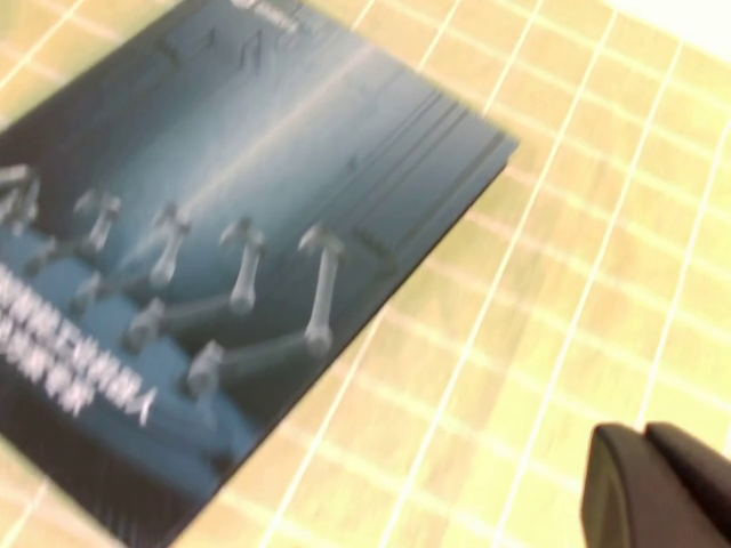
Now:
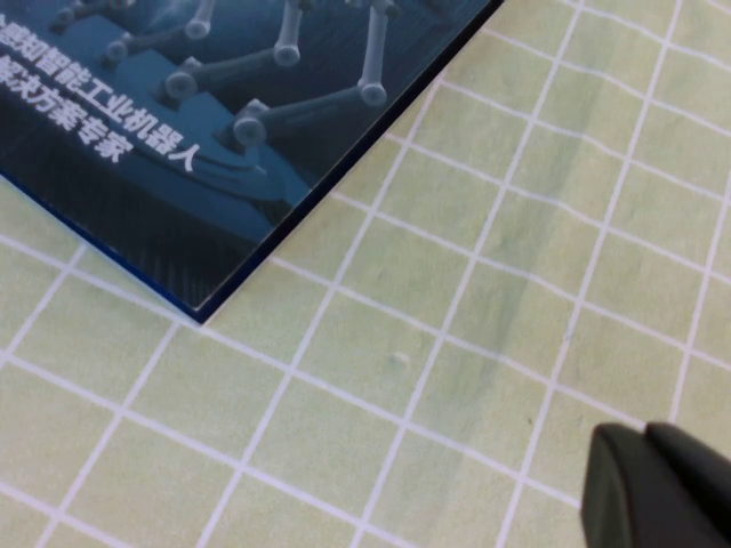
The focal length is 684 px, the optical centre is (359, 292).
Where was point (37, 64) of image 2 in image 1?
[11, 308]
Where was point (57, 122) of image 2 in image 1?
[25, 374]
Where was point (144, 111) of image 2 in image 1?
[107, 356]
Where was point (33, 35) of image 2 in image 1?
[8, 276]
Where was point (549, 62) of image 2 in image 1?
[484, 294]
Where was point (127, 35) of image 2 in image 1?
[95, 281]
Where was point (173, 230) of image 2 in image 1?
[126, 484]
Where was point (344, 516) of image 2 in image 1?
out of view
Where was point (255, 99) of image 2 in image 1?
[212, 341]
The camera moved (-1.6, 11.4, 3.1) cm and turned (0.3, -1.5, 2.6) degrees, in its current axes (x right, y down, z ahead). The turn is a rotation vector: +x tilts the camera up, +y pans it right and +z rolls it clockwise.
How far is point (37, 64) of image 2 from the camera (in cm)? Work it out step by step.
Match in image 1: (11, 308)
Lens distortion: small
Corrected for the turn = (11, 308) rotated by (-0.3, 1.5, -2.6) degrees = (34, 327)
Disparity in y = 327 − 64 = 263 px
Pixels from centre = 327 − 292 = 35 px
Depth = (focal length × move down − pixels from centre × move ahead) / disparity = (684 × 11.4 − 35 × 3.1) / 263 = (7797.6 − 108.5) / 263 = 7689.1 / 263 = 29.2 cm
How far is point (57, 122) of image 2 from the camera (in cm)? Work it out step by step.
Match in image 1: (25, 374)
Lens distortion: small
Corrected for the turn = (25, 374) rotated by (-0.3, 1.5, -2.6) degrees = (51, 391)
Disparity in y = 391 − 122 = 269 px
Pixels from centre = 391 − 292 = 99 px
Depth = (focal length × move down − pixels from centre × move ahead) / disparity = (684 × 11.4 − 99 × 3.1) / 269 = (7797.6 − 306.9) / 269 = 7490.7 / 269 = 27.8 cm
